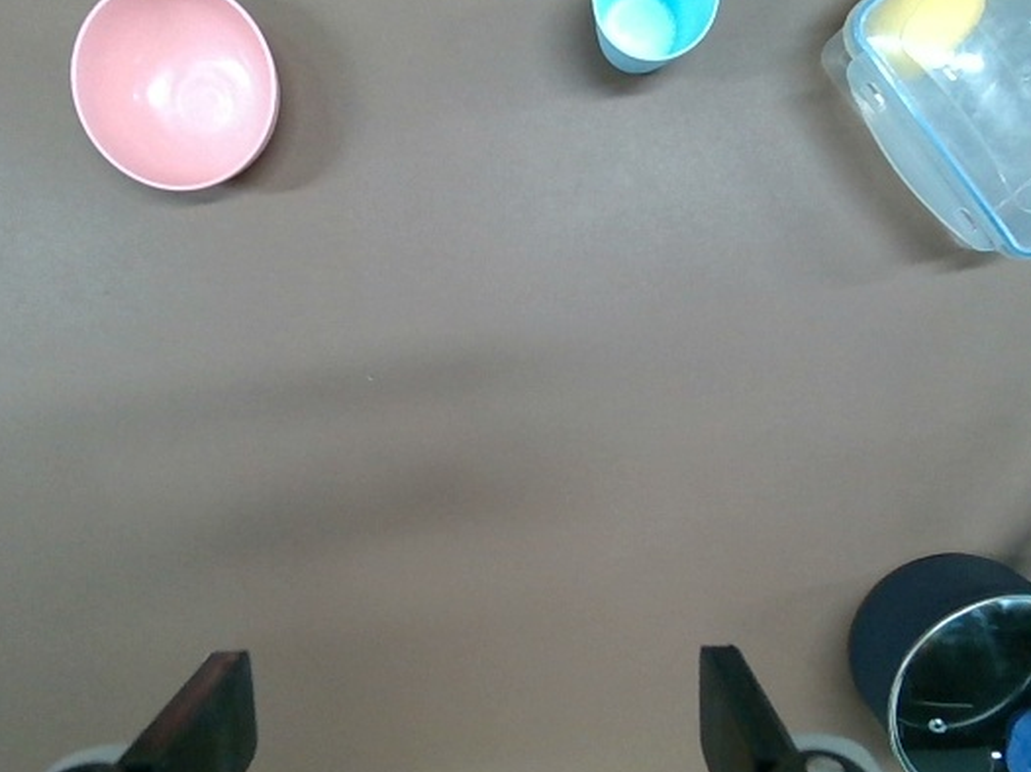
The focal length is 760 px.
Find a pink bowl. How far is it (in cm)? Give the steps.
Position in the image: (175, 73)
Edge pixels: (84, 126), (263, 37)
Size in the image = √((263 − 84)² + (126 − 37)²) = 200 px
Physical size ≈ 13.3 cm
Distance = focal length × physical size ÷ size in the image = 760 × 13.3 ÷ 200 = 50.5 cm
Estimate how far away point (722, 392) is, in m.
0.573
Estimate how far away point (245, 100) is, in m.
0.526
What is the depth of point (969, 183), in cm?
46.8
